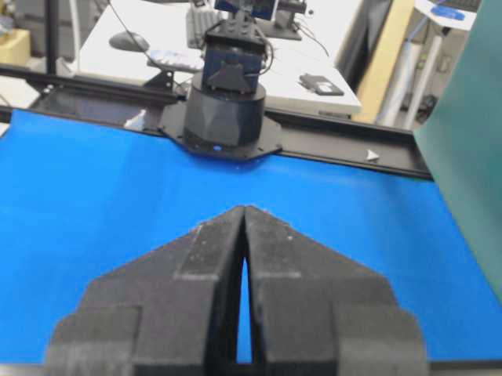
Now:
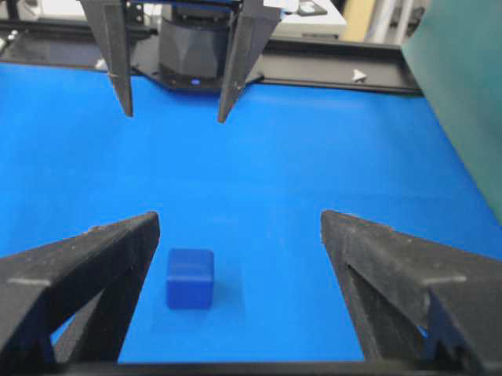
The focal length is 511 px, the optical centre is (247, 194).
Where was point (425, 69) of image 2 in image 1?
[435, 155]
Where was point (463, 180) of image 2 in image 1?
[469, 265]
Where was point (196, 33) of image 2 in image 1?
[222, 103]
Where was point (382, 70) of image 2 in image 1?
[394, 152]
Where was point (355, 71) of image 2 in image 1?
[368, 151]
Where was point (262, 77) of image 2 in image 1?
[280, 149]
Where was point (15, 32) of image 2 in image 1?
[51, 86]
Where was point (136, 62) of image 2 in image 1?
[163, 124]
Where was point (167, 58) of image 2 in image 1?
[193, 124]
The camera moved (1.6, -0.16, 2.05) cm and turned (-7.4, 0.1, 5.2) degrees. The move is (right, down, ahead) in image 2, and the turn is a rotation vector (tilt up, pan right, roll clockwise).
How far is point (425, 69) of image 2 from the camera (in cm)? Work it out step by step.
In image 1: (435, 155)
Lens distortion: small
Without the rotation = (435, 155) rotated by (7.4, -0.1, -5.2) degrees = (430, 70)
Shift in x = 430 - 425 = 5 px, too small to triangulate
Depth ≈ 78.6 cm
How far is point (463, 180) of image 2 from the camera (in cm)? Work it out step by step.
In image 1: (469, 265)
Lens distortion: small
Without the rotation = (469, 265) rotated by (7.4, -0.1, -5.2) degrees = (469, 178)
Shift in x = 469 - 463 = 6 px, too small to triangulate
Depth ≈ 63.0 cm
